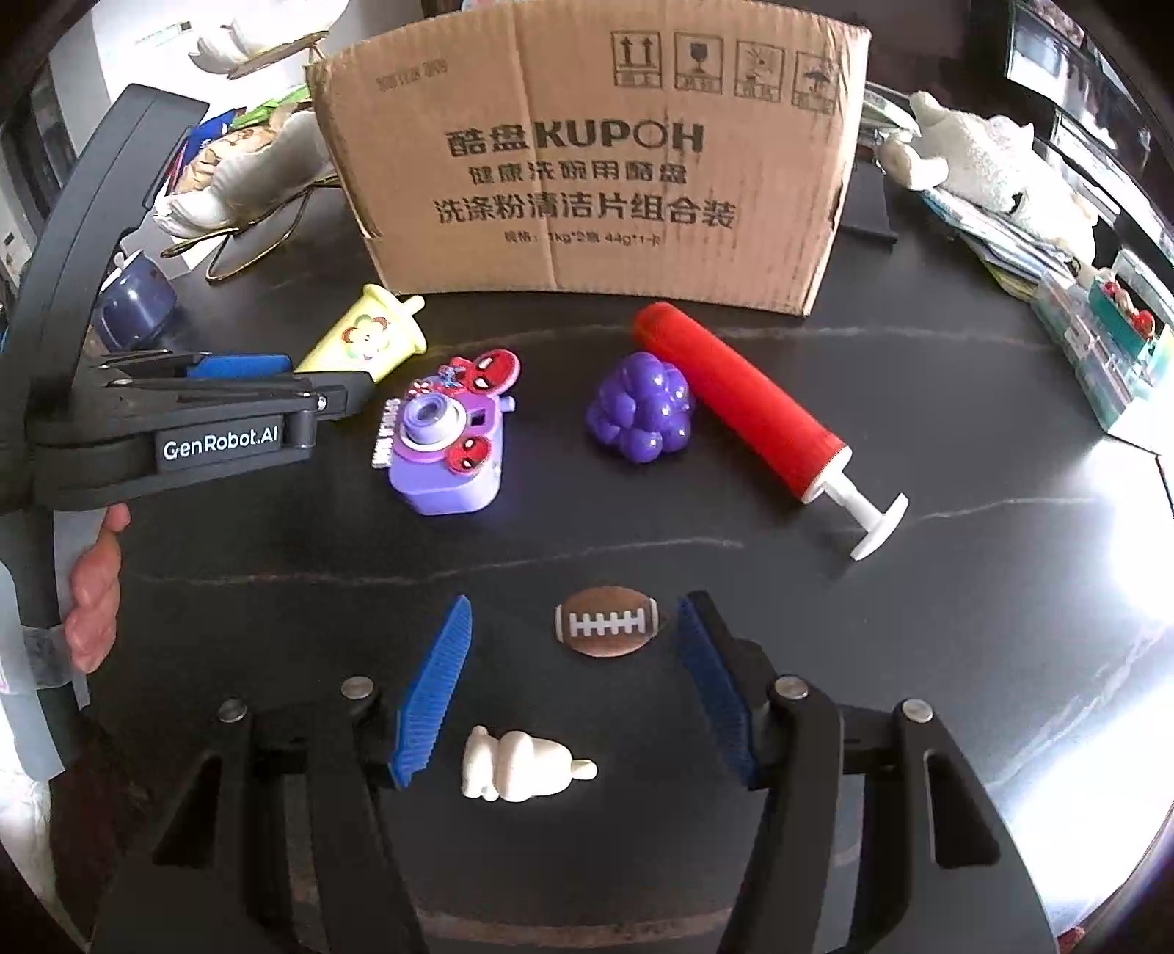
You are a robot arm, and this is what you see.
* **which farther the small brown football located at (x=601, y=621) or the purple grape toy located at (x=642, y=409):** The purple grape toy
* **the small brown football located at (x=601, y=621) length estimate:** 1.1 in
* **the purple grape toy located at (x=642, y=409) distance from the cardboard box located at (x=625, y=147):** 4.2 in
